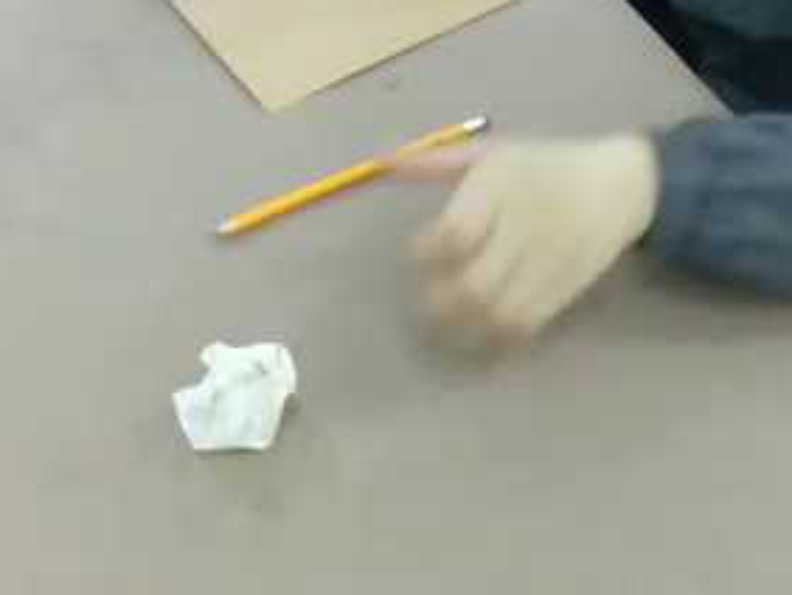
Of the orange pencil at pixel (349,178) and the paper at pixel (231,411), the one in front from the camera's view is the paper.
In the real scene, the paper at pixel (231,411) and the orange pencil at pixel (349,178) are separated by 16cm, point to point.
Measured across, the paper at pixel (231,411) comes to 6cm.
